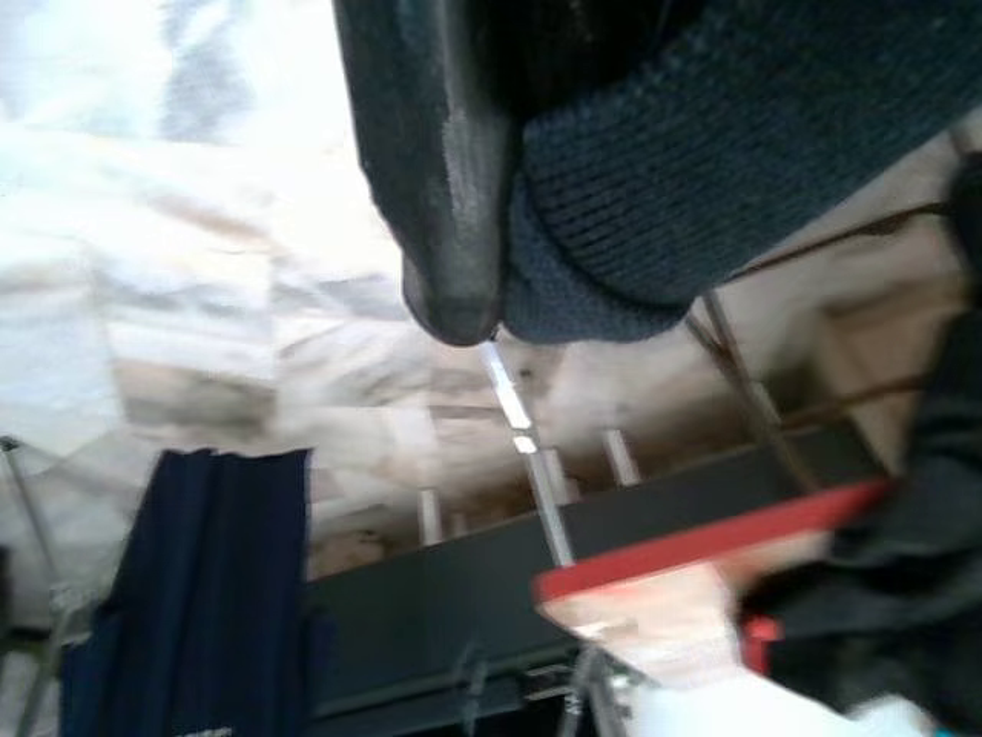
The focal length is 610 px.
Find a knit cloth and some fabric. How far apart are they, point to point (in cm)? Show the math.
Knit cloth: at (677, 172), depth ~ 5.9 cm
Fabric: at (192, 651), depth ~ 103.3 cm
Gap across the image ~ 71.4 cm
Depth gap = 103.3 - 5.9 = 97.4 cm
Total distance = sqrt(gap across the image**2 + depth gap**2) = sqrt(71.4**2 + 97.4**2) = 120.8 cm
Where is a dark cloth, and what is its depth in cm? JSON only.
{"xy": [878, 621], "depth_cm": 33.5}
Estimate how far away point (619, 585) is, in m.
0.32
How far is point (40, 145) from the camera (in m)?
0.82
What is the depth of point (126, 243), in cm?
95.6
